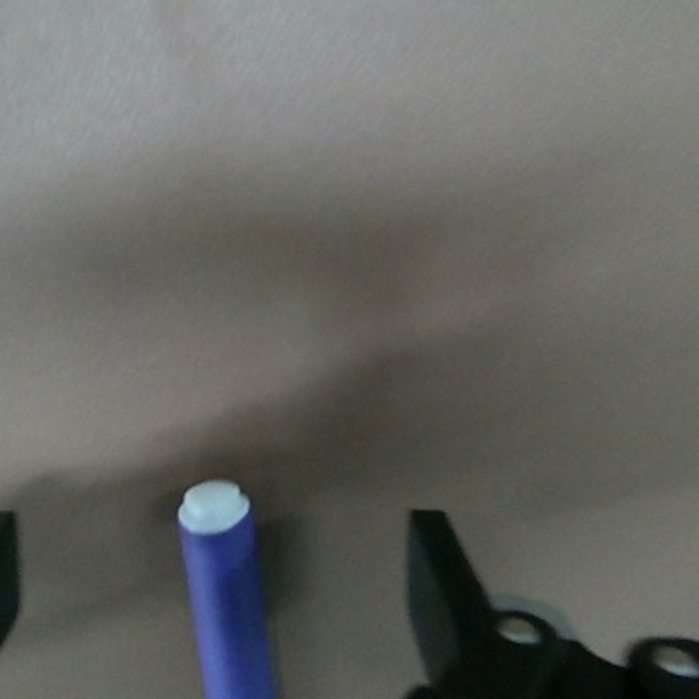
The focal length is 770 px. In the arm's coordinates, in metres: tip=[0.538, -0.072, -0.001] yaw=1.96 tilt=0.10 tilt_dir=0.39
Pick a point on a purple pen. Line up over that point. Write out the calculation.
Purple pen: at (225, 594)
Where the gripper would land: (212, 537)
Error right in the image ≈ 0.003 m
Error up in the image ≈ -0.005 m
Image right, in the arm's axes = (cos(yaw), sin(yaw)) = (cos(1.96), sin(1.96)) = (-0.379, 0.925)
Image up, in the arm's axes = (-sin(yaw), cos(yaw)) = (-0.925, -0.379)
Move = error right × image right + error up × image up = 0.003 × (-0.379, 0.925) + (-0.005) × (-0.925, -0.379) = (0.003, 0.005) m
New position = tip + move = (0.538, -0.072) + (0.003, 0.005) = (0.541, -0.067) m
Distance to move = √(0.003² + 0.005²) = 0.006 m
Lined up to begin with (within 0.02 m)? 0.006 < 0.02, so yes
